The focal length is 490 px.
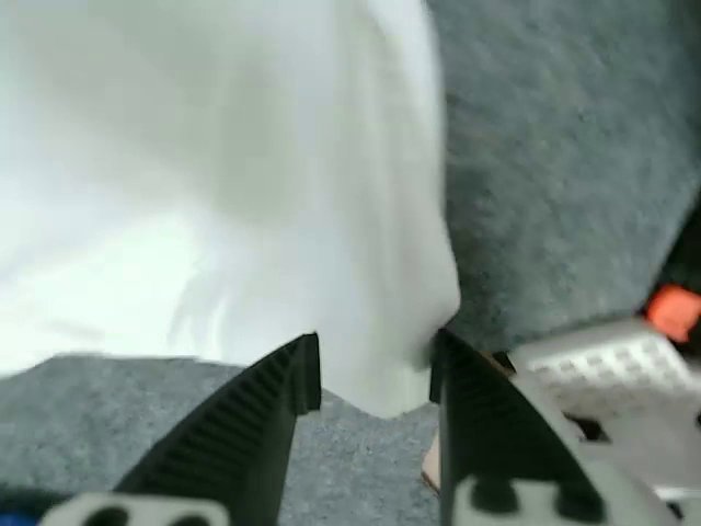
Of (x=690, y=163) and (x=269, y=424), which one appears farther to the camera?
(x=690, y=163)

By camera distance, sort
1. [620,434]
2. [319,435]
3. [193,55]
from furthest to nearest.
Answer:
[319,435]
[620,434]
[193,55]

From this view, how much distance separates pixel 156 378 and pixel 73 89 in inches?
4.56

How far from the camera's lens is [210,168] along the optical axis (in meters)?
0.170

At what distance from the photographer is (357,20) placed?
153 mm

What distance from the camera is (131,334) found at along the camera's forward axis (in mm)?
197

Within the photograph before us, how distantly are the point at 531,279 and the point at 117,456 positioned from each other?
0.198m

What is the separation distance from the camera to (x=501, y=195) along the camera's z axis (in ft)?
0.595

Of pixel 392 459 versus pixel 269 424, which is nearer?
pixel 269 424

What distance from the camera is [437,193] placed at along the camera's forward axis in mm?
174

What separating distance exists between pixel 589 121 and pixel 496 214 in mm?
44

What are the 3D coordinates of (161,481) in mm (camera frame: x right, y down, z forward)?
(-30, 35, 80)

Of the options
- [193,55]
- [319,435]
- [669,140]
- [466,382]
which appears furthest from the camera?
[319,435]

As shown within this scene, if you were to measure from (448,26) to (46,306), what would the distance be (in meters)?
0.168

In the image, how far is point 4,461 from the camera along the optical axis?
0.736 feet

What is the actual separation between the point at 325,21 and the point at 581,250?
12.4 centimetres

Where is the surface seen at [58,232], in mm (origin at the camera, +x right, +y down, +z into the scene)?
(-98, -11, 167)

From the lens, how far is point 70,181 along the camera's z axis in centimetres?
16.9

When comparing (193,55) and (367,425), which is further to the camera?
(367,425)

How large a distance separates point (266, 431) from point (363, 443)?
144mm

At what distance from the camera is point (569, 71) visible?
0.164 metres

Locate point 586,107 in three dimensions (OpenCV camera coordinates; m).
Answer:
(0.081, -0.053, 0.169)

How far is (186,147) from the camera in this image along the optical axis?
16.7 cm
